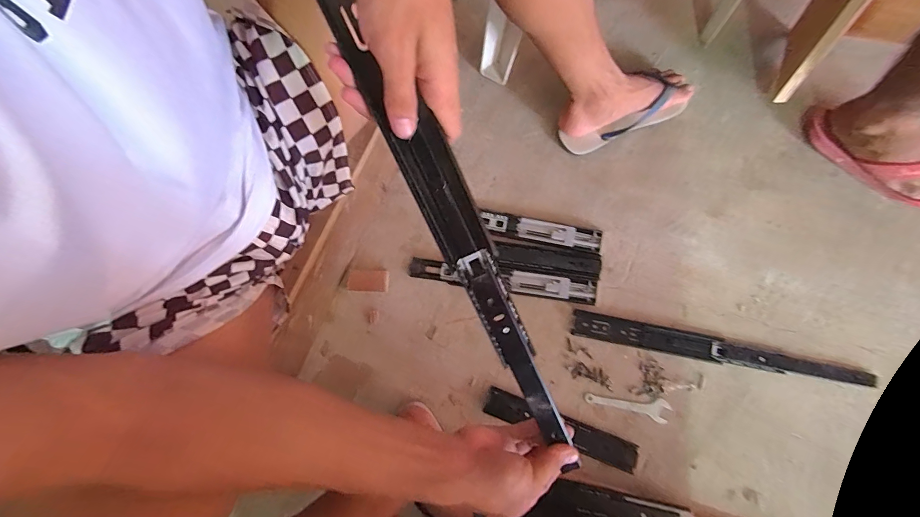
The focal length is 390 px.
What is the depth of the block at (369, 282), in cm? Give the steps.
Opposite edges: (345, 281), (389, 282)
Physical size across the line of sight ≈ 7.6 cm
Size in the image = √((389 - 345)² + (282 - 281)²) = 44 px
Depth = focal length · physical size / size in the image = 390 · 7.6 / 44 = 67.4 cm
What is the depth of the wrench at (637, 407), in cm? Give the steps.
Opposite edges: (583, 396), (667, 420)
Physical size across the line of sight ≈ 14.2 cm
Size in the image = √((667 - 583)² + (420 - 396)²) = 87 px
Depth = focal length · physical size / size in the image = 390 · 14.2 / 87 = 63.7 cm
